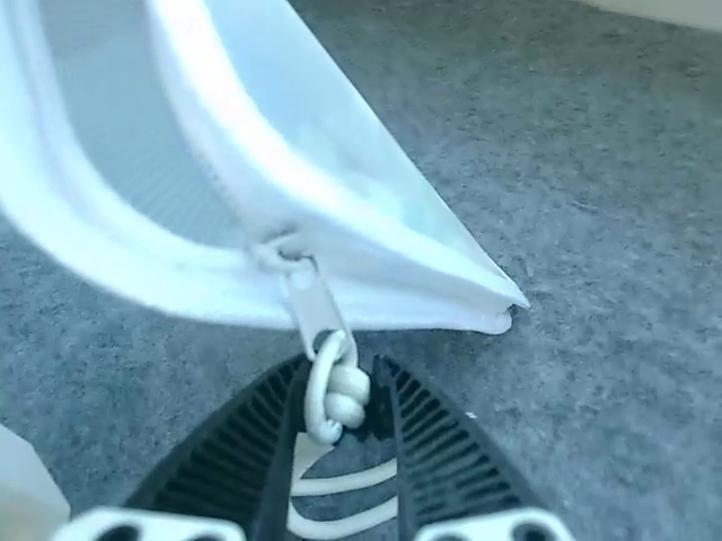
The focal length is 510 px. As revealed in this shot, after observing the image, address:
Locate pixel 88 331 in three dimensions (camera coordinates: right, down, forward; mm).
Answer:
(-138, 29, 245)

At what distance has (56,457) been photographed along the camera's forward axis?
0.672ft

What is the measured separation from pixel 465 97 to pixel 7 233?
0.298 metres

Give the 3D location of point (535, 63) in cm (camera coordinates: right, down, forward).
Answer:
(11.4, -14.8, 36.5)

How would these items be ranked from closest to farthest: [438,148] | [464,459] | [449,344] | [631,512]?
[464,459]
[631,512]
[449,344]
[438,148]

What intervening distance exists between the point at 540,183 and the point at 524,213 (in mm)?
27

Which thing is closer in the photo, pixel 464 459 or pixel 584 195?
pixel 464 459

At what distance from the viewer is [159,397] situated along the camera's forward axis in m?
0.219

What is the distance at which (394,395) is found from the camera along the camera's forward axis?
0.111 m

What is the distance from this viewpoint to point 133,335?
0.241 meters

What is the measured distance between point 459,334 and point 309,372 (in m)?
0.119

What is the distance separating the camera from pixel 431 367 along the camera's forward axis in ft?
0.700

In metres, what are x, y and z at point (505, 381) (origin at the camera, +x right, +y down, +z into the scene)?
(0.053, 0.045, 0.206)

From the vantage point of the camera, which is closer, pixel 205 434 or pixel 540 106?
pixel 205 434

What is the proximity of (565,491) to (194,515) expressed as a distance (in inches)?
5.59

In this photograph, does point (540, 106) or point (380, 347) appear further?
point (540, 106)

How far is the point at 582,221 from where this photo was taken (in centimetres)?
26.0

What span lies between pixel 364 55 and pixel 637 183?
230mm

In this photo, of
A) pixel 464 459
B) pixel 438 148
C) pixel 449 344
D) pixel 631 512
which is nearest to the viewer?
pixel 464 459

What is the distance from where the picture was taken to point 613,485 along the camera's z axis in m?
0.176

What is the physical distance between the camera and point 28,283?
0.270m

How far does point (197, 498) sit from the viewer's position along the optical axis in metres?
0.080
